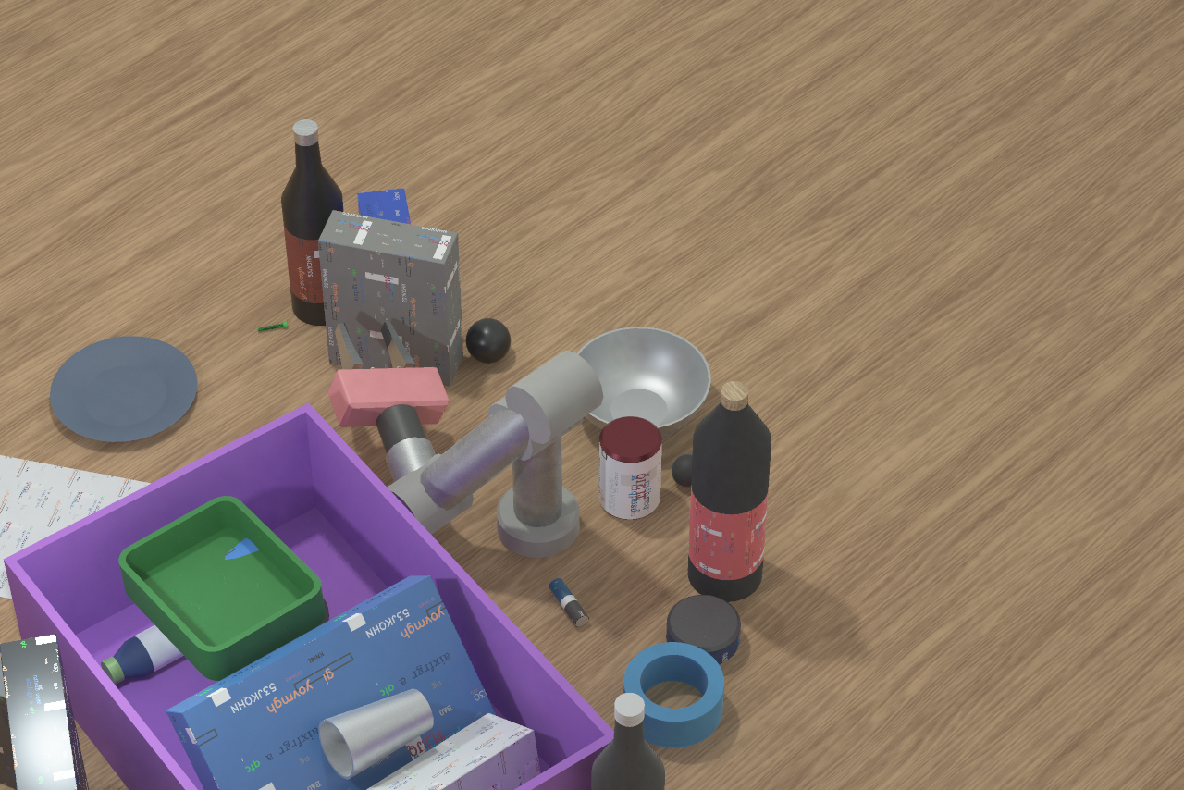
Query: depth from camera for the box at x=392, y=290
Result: 11.5 ft
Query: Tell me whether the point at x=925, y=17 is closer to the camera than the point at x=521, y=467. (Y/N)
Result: N
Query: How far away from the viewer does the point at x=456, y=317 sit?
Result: 11.7 ft
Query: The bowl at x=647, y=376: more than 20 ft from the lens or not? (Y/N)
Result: N
